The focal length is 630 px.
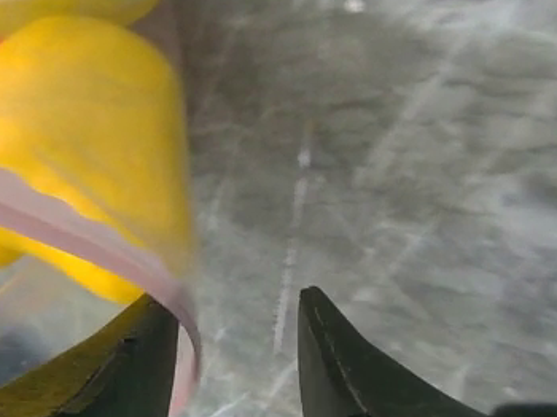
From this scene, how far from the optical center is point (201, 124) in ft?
0.844

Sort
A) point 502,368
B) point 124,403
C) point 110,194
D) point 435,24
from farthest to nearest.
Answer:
point 502,368 > point 435,24 > point 110,194 > point 124,403

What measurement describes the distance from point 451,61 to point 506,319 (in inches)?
3.27

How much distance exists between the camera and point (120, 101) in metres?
0.176

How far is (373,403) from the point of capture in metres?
0.077

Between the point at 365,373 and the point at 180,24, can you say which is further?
the point at 180,24

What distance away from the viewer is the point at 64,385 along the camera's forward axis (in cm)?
8.4

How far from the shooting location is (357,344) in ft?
0.338

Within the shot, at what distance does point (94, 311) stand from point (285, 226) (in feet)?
0.543

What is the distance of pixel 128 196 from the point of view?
0.550ft

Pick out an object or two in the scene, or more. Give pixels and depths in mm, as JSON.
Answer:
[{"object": "yellow food", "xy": [78, 136], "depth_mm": 167}]

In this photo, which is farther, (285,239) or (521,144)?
(285,239)

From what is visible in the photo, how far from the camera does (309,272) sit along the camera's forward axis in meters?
0.246

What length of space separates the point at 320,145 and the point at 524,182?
7.1 centimetres

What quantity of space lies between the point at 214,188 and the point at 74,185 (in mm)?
105

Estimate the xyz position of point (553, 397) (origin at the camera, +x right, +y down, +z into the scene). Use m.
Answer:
(0.087, 0.060, 0.200)

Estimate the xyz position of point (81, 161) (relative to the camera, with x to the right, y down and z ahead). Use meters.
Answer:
(-0.052, -0.012, 0.165)

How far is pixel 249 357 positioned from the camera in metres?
0.284
